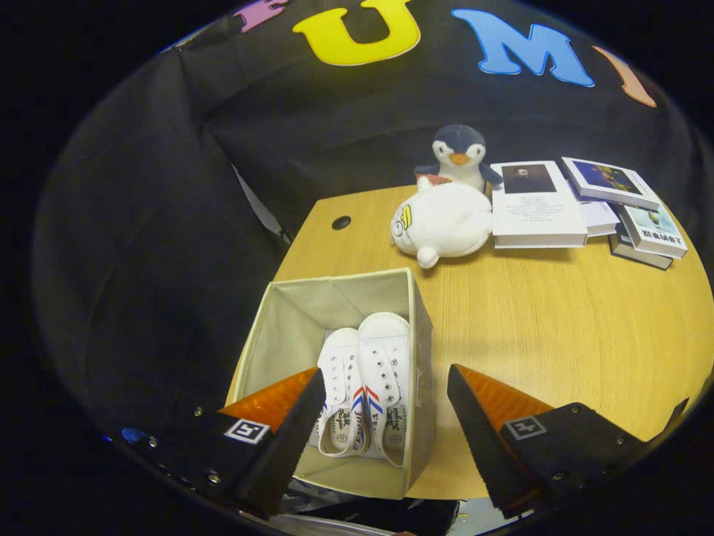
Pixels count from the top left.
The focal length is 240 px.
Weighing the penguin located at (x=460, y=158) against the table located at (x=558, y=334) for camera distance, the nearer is the table.
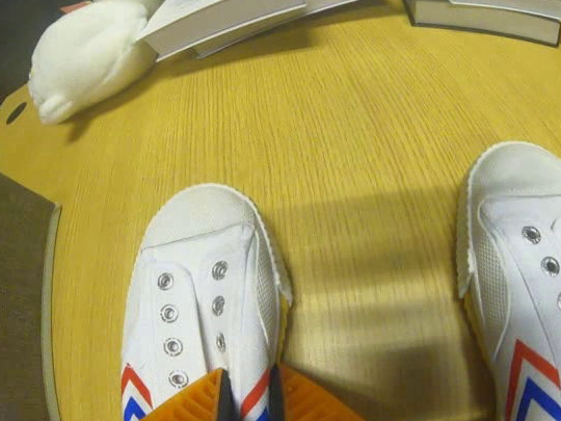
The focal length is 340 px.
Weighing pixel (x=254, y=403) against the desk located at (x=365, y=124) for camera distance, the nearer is pixel (x=254, y=403).
